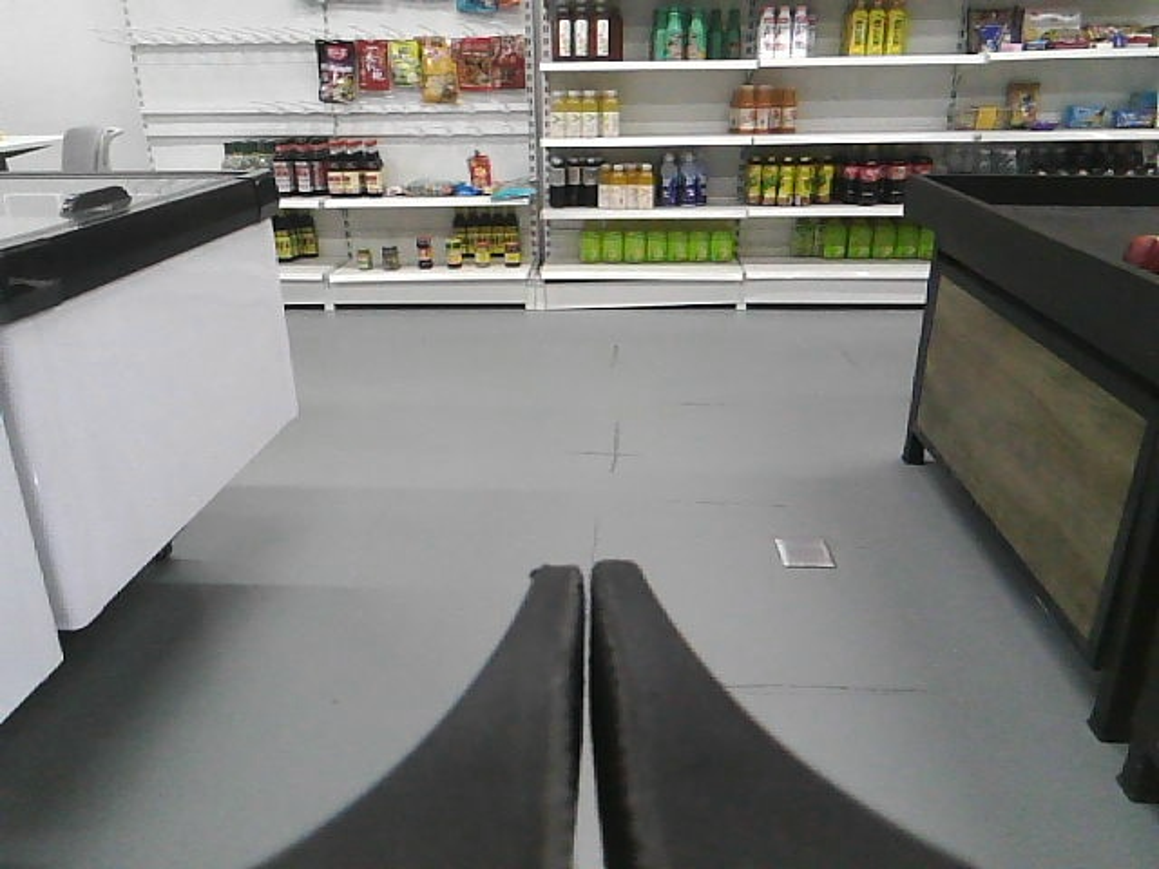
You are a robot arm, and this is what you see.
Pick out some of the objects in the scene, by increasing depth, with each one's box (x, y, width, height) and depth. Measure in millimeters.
white shelf: [540, 263, 204, 19]; 3942 mm
white shelf: [742, 257, 189, 24]; 3969 mm
red snack bag: [357, 40, 34, 52]; 3986 mm
white shelf: [330, 263, 201, 23]; 3988 mm
green jar: [710, 230, 25, 33]; 4026 mm
green jar: [666, 230, 24, 33]; 4035 mm
green jar: [647, 230, 21, 33]; 4038 mm
green jar: [623, 230, 24, 33]; 4059 mm
green jar: [601, 230, 24, 34]; 4060 mm
green jar: [580, 230, 23, 34]; 4065 mm

